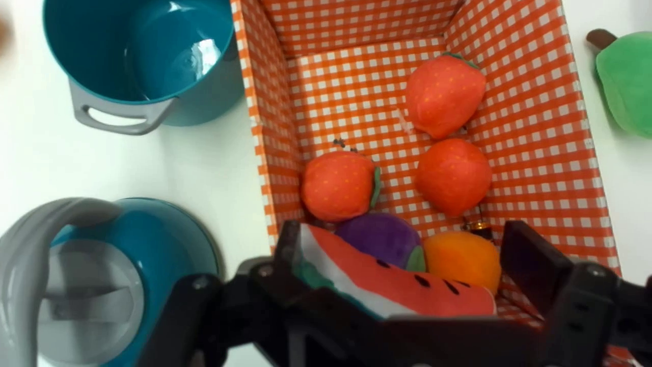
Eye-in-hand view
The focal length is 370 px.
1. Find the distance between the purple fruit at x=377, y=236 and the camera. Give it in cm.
22.6 cm
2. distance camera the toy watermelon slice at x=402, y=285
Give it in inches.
6.5 in
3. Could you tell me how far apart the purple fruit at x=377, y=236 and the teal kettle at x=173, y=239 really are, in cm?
13.4 cm
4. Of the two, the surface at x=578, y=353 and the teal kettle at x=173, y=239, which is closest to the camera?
The surface at x=578, y=353
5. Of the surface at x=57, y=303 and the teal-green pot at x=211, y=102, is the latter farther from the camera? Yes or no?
Yes
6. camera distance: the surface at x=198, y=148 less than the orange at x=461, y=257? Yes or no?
No
